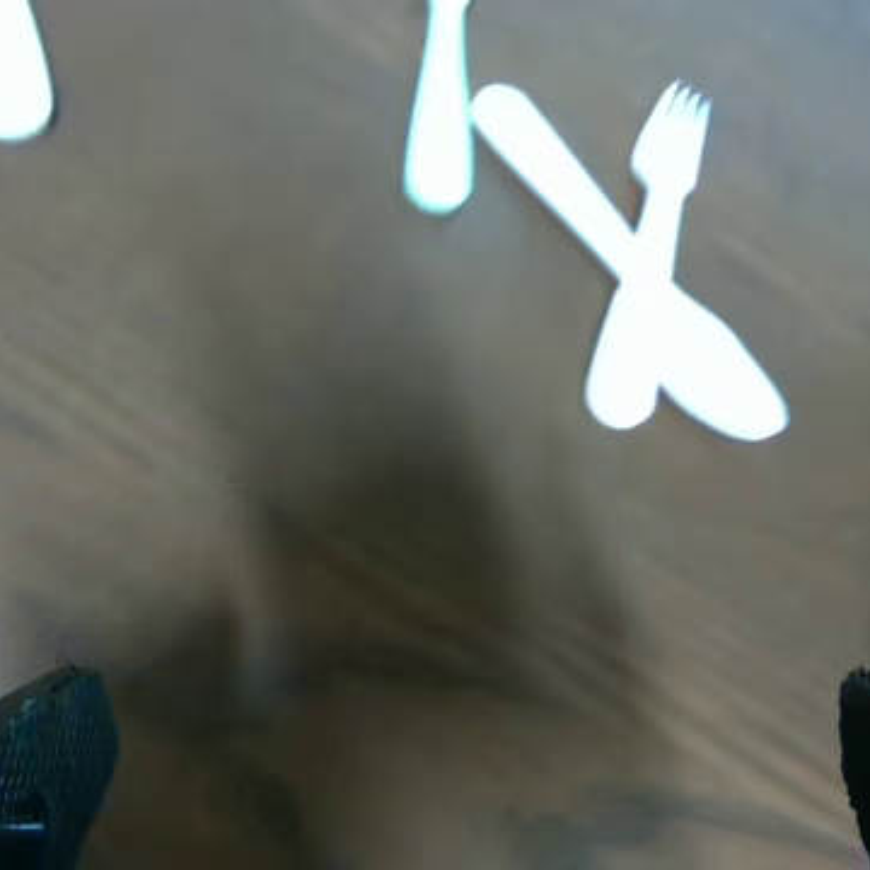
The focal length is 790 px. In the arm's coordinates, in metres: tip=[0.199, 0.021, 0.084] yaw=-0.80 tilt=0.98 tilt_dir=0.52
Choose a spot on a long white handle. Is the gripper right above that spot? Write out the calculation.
Long white handle: pixel (3, 61)
Where the gripper would land: (309, 772)
Offset right in the image ≈ -0.108 m
Offset up in the image ≈ 0.184 m
Image right, in the arm's axes = (cos(yaw), sin(yaw)) = (cos(-0.80), sin(-0.80)) = (0.697, -0.717)
Image up, in the arm's axes = (-sin(yaw), cos(yaw)) = (0.717, 0.697)
Move = offset right · image right + offset up · image up = -0.108 · (0.697, -0.717) + 0.184 · (0.717, 0.697) = (0.057, 0.206) m
Target = tip + move = (0.199, 0.021) + (0.057, 0.206) = (0.256, 0.227) m
Distance to move = √(0.057² + 0.206²) = 0.214 m
Lined up (within 0.02 m)? 0.214 ≥ 0.02, so no
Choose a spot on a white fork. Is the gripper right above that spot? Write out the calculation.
White fork: pixel (668, 148)
Where the gripper would land: (309, 772)
Offset right in the image ≈ 0.120 m
Offset up in the image ≈ 0.236 m
Image right, in the arm's axes = (cos(yaw), sin(yaw)) = (cos(-0.80), sin(-0.80)) = (0.697, -0.717)
Image up, in the arm's axes = (-sin(yaw), cos(yaw)) = (0.717, 0.697)
Move = offset right · image right + offset up · image up = 0.120 · (0.697, -0.717) + 0.236 · (0.717, 0.697) = (0.253, 0.078) m
Target = tip + move = (0.199, 0.021) + (0.253, 0.078) = (0.452, 0.099) m
Distance to move = √(0.253² + 0.078²) = 0.265 m
Lined up (within 0.02 m)? 0.265 ≥ 0.02, so no
